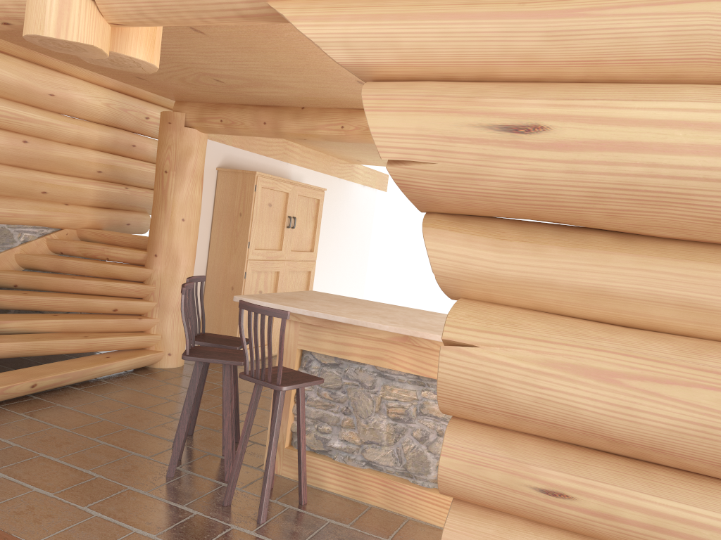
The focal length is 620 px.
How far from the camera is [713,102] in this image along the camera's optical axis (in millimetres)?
1952

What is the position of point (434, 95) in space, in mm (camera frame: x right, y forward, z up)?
(274, 2321, 650)

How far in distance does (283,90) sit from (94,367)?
128 inches

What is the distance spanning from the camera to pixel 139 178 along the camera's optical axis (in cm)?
824

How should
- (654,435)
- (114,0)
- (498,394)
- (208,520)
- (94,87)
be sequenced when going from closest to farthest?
(654,435)
(498,394)
(114,0)
(208,520)
(94,87)

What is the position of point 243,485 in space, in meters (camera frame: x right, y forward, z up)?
(-0.80, 4.30, -1.49)

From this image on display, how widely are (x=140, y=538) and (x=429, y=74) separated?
2.88 metres

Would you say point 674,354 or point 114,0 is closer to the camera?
point 674,354

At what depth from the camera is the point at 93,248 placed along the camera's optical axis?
284 inches

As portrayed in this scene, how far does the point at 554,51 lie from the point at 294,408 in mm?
3173

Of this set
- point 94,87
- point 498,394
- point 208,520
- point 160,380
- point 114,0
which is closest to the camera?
point 498,394

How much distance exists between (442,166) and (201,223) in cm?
590

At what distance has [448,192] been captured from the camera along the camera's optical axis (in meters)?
2.31

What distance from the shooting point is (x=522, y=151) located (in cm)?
214

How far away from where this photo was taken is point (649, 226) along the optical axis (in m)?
2.12

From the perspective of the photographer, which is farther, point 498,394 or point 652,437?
point 498,394

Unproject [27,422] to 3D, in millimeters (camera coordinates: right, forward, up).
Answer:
(-2651, 4965, -1212)

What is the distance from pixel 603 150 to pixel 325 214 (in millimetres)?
8732

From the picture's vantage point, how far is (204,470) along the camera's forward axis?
4.48 metres

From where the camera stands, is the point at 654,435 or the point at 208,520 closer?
the point at 654,435

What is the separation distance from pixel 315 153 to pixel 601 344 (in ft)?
27.3

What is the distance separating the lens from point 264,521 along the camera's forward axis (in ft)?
12.5

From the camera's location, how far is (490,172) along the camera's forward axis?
2200mm
